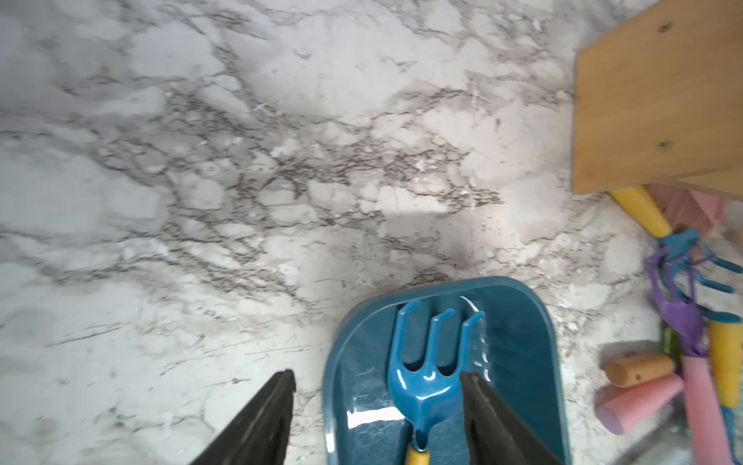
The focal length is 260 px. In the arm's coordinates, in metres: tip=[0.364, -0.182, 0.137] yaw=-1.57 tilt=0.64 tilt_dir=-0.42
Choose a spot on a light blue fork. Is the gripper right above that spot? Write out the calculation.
Light blue fork: pixel (424, 393)
Spot straight below the gripper: (331, 319)
Offset right in the picture ≈ 0.076 m
Offset up in the picture ≈ -0.057 m
Picture right, in the arm's axes = (cos(yaw), sin(yaw)) = (cos(-1.57), sin(-1.57)) = (0.001, -1.000)
Picture up, in the arm's axes = (-sin(yaw), cos(yaw)) = (1.000, 0.001)
Move = offset right · picture right + offset up · picture up = 0.076 · (0.001, -1.000) + (-0.057) · (1.000, 0.001) = (-0.057, -0.076) m
New position = tip + move = (0.364, -0.182) + (-0.057, -0.076) = (0.307, -0.258) m
Length of the move = √((-0.057)² + (-0.076)²) = 0.095 m
Lined up (within 0.02 m)? 0.095 ≥ 0.02, so no
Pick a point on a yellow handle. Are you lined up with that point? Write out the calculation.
Yellow handle: pixel (633, 197)
Spot straight below the gripper: (331, 319)
Offset right in the picture ≈ 0.302 m
Offset up in the picture ≈ 0.107 m
Picture right, in the arm's axes = (cos(yaw), sin(yaw)) = (cos(-1.57), sin(-1.57)) = (0.001, -1.000)
Picture up, in the arm's axes = (-sin(yaw), cos(yaw)) = (1.000, 0.001)
Move = offset right · picture right + offset up · picture up = 0.302 · (0.001, -1.000) + 0.107 · (1.000, 0.001) = (0.107, -0.302) m
New position = tip + move = (0.364, -0.182) + (0.107, -0.302) = (0.471, -0.484) m
Length of the move = √(0.107² + (-0.302)²) = 0.320 m
Lined up (within 0.02 m)? 0.320 ≥ 0.02, so no
